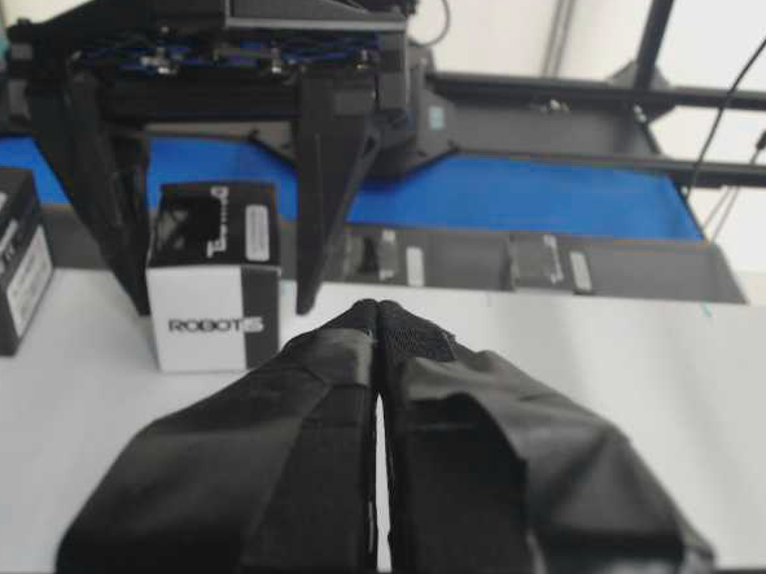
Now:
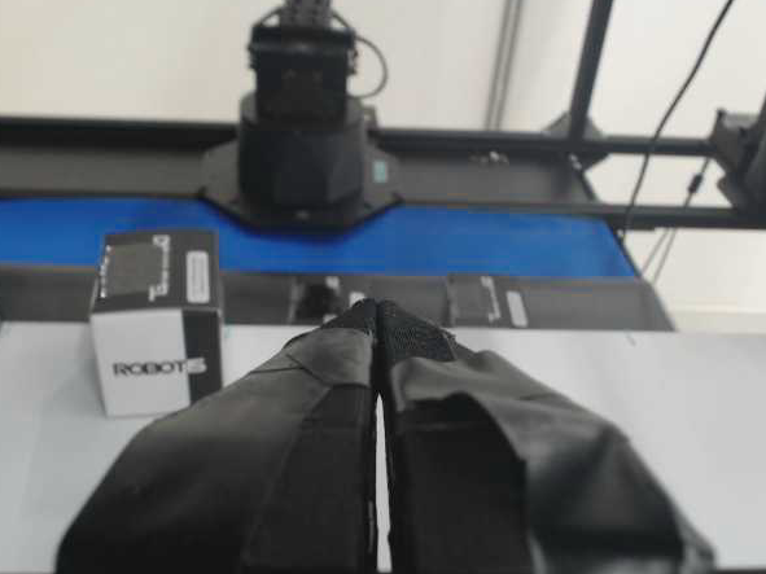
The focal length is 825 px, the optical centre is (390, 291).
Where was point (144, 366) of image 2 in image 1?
[200, 323]
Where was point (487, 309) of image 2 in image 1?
[550, 269]
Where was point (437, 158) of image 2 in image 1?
[496, 106]
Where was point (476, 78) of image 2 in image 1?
[536, 21]
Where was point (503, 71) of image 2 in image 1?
[565, 15]
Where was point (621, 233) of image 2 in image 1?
[685, 191]
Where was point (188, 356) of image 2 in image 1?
[245, 315]
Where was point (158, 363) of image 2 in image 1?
[215, 321]
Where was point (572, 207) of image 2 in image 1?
[635, 162]
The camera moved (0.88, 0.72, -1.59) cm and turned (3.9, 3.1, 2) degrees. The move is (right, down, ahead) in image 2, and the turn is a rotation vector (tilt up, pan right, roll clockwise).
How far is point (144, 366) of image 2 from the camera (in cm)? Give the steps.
Match in image 1: (200, 323)
Lens distortion: small
Corrected for the turn = (200, 323) rotated by (-3.9, -3.1, -2) degrees = (153, 388)
Disparity in y = 388 - 366 = 22 px
Pixels from centre = 388 - 291 = 97 px
Depth = (focal length · move down - pixels from centre · move ahead) / disparity = (825 · 0.72 - 97 · (-1.59)) / 22 = (594 - (-154.23)) / 22 = 748.23 / 22 = 34.0 cm
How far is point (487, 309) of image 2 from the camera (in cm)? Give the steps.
Match in image 1: (550, 269)
Lens distortion: small
Corrected for the turn = (550, 269) rotated by (-3.9, -3.1, -2) degrees = (504, 320)
Disparity in x = 504 - 487 = 17 px
Pixels from centre = 504 - 390 = 114 px
Depth = (focal length · move right - pixels from centre · move ahead) / disparity = (825 · 0.88 - 114 · (-1.59)) / 17 = (726 - (-181.26)) / 17 = 907.26 / 17 = 53.4 cm
